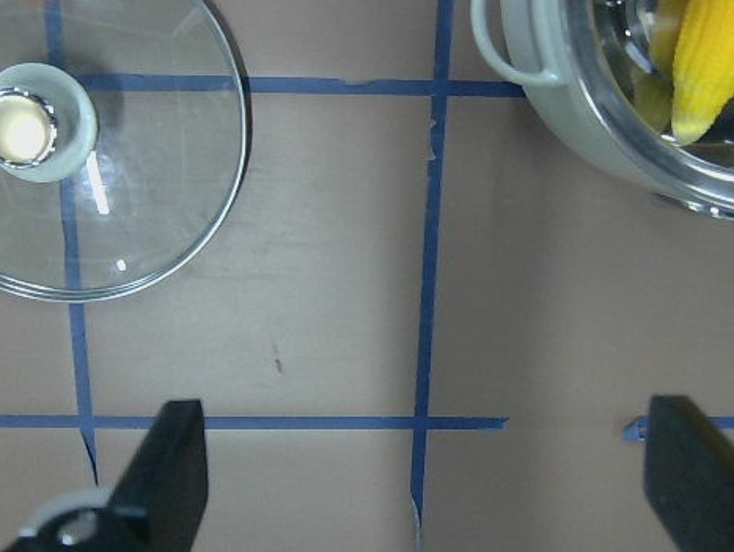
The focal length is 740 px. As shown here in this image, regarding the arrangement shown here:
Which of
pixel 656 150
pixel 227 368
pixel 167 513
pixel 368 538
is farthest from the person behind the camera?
pixel 368 538

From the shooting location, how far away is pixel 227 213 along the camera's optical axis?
0.47 meters

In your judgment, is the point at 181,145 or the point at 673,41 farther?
the point at 181,145

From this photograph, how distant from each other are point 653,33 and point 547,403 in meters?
0.26

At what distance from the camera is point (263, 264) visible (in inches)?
19.30

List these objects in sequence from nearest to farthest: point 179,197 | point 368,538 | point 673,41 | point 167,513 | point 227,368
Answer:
point 167,513 → point 673,41 → point 179,197 → point 227,368 → point 368,538

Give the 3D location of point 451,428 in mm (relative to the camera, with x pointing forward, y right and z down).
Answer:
(531, 61, 109)

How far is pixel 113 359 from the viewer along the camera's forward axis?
0.51 m

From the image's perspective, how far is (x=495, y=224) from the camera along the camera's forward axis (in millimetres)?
483

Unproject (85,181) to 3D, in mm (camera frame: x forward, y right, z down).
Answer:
(471, -181, -61)

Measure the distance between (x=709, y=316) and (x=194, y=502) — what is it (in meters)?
0.45

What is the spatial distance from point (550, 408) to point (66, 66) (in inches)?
15.52

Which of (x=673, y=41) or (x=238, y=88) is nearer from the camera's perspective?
(x=673, y=41)

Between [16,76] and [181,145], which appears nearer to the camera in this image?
[16,76]

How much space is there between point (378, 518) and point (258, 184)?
0.862 ft

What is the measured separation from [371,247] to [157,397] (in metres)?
0.18

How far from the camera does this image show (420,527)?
0.56 meters

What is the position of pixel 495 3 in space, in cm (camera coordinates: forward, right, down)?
(43.7, 7.8, -16.5)

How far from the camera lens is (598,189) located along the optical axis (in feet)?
1.56

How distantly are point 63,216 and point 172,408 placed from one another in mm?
379

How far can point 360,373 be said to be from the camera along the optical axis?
516mm

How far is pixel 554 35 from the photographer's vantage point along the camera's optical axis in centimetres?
32.6

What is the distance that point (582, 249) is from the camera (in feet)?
1.61
